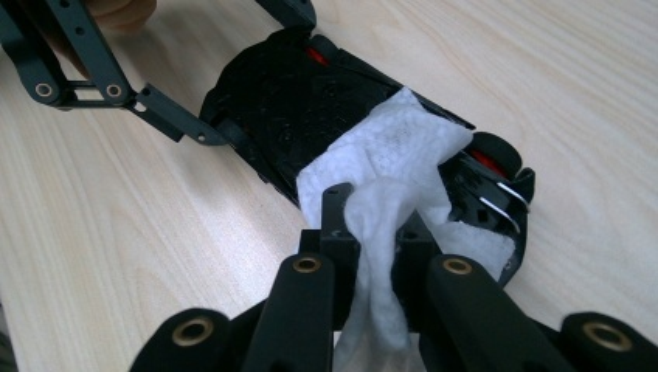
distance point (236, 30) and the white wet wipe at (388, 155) ~17.4 cm
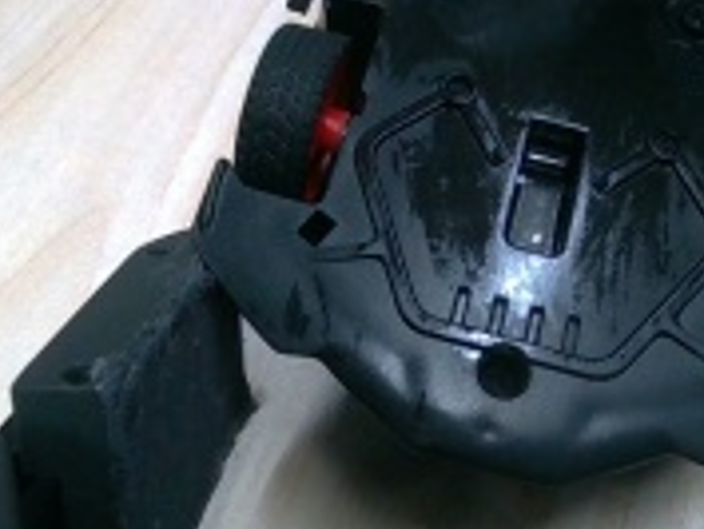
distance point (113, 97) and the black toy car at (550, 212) ~9.4 cm
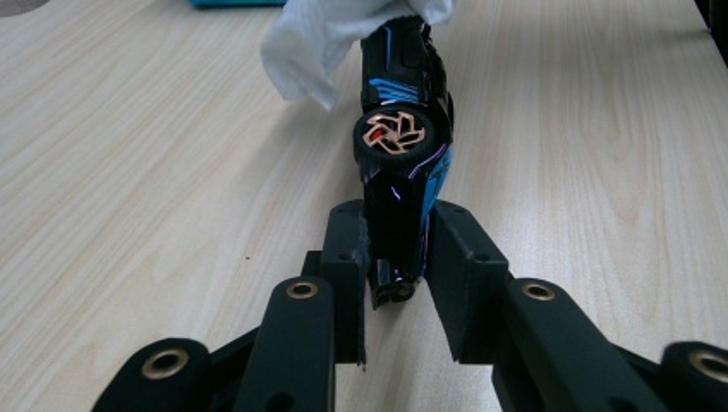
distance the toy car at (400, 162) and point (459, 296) ~3.1 cm
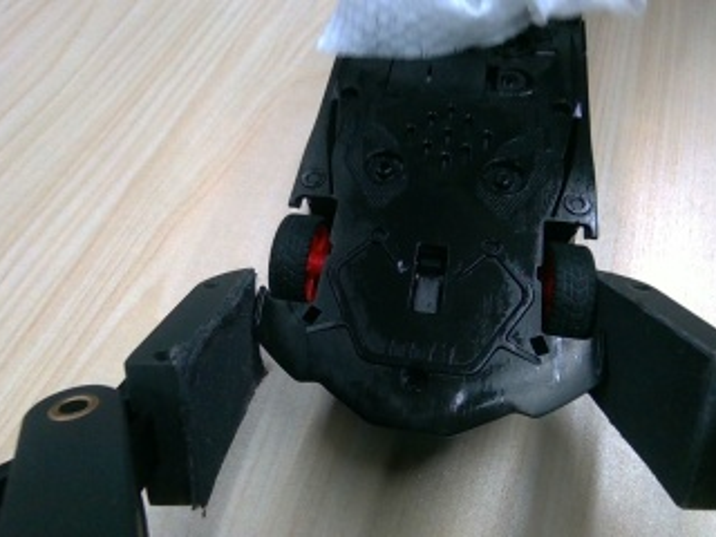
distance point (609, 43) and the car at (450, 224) ~13.1 cm
